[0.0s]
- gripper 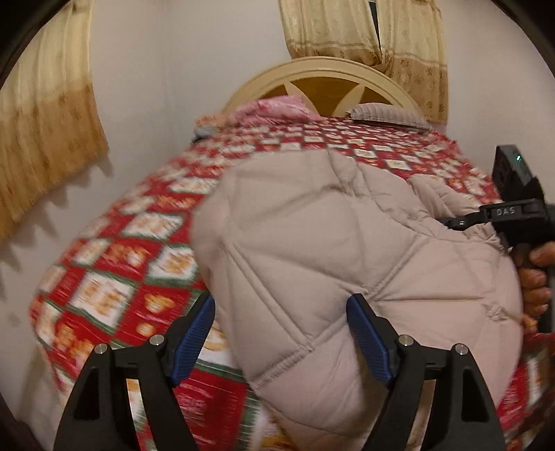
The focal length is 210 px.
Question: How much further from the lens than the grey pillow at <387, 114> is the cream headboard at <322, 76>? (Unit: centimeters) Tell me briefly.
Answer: By about 16.6 centimeters.

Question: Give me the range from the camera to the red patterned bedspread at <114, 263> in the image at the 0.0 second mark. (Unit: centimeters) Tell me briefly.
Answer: Around 30.3 centimeters.

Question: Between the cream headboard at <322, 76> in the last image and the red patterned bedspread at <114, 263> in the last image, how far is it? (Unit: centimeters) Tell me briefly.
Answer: roughly 174.2 centimeters

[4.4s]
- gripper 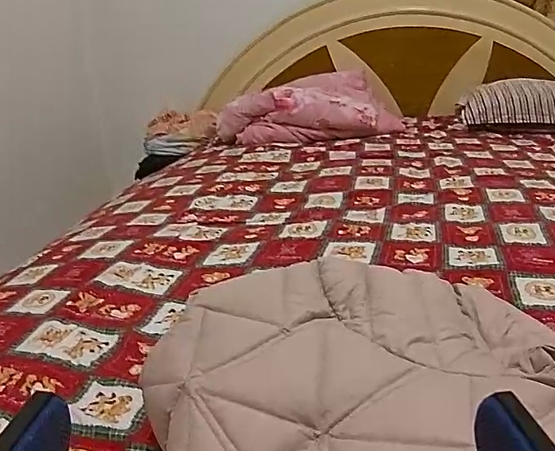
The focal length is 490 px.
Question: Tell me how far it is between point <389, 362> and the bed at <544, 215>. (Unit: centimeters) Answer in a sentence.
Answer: I'd say 65.8 centimeters.

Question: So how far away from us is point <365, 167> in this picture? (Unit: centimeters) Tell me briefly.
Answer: Roughly 116.9 centimeters.

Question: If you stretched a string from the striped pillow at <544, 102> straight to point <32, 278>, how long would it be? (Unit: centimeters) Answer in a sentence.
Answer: They're about 150.2 centimeters apart.

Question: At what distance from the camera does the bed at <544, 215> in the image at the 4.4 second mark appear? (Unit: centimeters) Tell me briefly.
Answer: Roughly 80.1 centimeters from the viewpoint.

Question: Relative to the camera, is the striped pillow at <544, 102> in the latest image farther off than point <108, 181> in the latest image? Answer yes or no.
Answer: no

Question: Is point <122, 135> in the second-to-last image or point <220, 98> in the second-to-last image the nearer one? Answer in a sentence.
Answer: The closer one is point <122, 135> in the second-to-last image.

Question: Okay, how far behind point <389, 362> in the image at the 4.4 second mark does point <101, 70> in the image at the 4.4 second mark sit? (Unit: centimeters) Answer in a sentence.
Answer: Depth difference is 178.5 centimeters.

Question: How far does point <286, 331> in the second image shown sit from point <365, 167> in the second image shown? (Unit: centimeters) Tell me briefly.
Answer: Roughly 87.2 centimeters.

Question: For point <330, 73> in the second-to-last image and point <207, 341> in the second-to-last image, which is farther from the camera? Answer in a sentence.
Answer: Point <330, 73> in the second-to-last image lies farther out.

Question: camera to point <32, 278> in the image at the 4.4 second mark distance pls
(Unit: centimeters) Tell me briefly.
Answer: Looks like 78.7 centimeters.

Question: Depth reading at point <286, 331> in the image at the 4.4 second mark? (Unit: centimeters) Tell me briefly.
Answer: 35.0 centimeters.

